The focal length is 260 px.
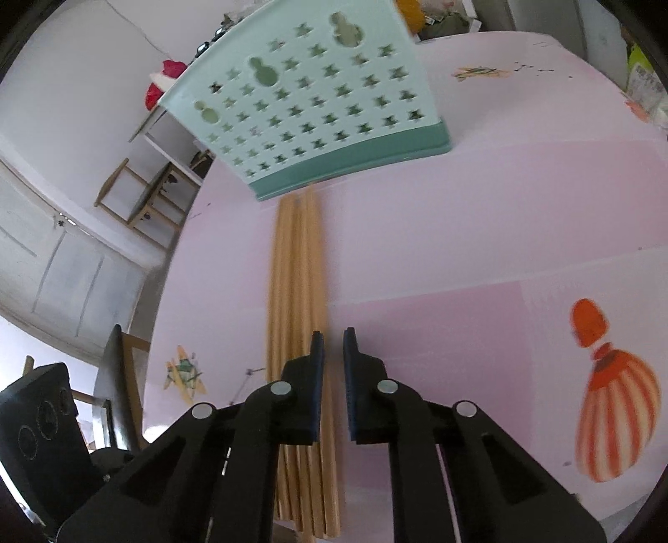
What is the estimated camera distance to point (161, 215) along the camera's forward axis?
4.015ft

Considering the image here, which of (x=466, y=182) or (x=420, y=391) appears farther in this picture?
(x=466, y=182)

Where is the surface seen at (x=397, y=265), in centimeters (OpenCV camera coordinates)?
(3.7, -0.6, 13.9)

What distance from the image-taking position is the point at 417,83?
0.117m

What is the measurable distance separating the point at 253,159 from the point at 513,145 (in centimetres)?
20.7

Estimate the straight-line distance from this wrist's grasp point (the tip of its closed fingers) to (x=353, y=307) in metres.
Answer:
0.025

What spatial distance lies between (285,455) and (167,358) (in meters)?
0.173

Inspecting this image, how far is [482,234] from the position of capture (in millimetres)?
121

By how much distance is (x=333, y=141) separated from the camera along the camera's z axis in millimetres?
171

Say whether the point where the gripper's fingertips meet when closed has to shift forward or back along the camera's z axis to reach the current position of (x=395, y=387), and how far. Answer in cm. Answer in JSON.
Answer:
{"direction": "back", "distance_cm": 5.1}

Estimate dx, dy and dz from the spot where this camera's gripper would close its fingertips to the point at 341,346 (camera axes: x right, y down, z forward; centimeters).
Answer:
(0.5, 0.1, 0.4)

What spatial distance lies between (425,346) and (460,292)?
0.104 ft

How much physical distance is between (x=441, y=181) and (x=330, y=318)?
0.113 metres

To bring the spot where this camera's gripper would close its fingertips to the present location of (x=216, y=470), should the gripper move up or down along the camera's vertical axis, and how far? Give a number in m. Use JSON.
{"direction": "down", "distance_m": 0.019}

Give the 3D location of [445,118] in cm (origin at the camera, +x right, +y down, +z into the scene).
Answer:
(9.9, -13.5, 17.4)

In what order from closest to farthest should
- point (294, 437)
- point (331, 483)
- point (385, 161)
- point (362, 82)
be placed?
1. point (294, 437)
2. point (331, 483)
3. point (362, 82)
4. point (385, 161)

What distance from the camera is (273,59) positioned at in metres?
0.113

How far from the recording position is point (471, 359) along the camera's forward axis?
0.098 metres

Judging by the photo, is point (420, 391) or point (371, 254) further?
point (371, 254)

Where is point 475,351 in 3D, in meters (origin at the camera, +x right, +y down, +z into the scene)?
(0.065, 0.034, 0.099)

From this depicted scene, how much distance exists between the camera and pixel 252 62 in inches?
4.47

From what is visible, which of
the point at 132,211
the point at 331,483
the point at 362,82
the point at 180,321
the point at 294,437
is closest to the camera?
the point at 294,437

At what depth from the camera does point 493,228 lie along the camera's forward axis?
11.9cm

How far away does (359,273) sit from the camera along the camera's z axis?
149mm

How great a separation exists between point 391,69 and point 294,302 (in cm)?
15.7

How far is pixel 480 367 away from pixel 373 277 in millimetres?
76

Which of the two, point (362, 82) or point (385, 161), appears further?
point (385, 161)
